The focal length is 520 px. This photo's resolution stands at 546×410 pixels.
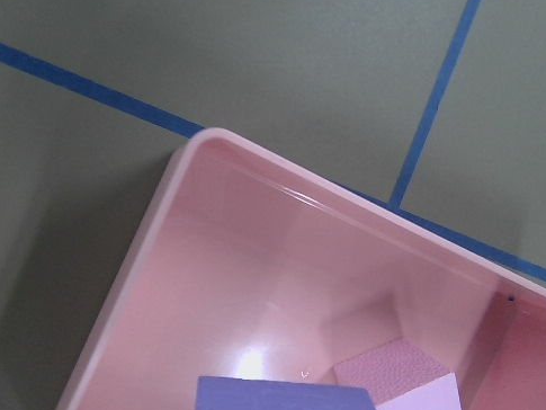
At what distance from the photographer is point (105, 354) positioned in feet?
1.09

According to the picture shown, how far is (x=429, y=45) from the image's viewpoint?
14.58 inches

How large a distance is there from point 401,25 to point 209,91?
0.458 ft

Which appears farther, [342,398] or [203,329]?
[203,329]

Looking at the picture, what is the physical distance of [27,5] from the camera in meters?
0.29

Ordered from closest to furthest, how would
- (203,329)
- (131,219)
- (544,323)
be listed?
(131,219) → (203,329) → (544,323)

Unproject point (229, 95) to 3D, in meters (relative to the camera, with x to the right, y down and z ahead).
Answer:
(-0.028, -0.070, 0.334)

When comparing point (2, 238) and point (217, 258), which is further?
point (217, 258)

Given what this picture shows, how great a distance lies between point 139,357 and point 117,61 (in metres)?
0.19

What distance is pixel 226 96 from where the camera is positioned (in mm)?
334

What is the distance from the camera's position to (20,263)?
0.31m

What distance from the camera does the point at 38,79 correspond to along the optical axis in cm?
30.0

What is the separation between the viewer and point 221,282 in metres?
0.35

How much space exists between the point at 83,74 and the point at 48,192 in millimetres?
73

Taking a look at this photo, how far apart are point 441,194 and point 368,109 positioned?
0.09 meters

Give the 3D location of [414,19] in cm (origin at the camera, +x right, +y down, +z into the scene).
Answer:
(9.6, -12.6, 36.4)

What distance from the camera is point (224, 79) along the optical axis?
33.2cm

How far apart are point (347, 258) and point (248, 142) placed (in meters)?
0.16

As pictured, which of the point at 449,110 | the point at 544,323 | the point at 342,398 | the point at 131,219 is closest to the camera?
the point at 342,398

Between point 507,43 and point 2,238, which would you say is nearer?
point 2,238

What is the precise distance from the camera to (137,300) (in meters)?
0.33

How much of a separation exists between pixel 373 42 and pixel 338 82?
0.04 m

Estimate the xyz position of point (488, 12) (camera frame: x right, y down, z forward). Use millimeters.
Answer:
(152, -136, 380)
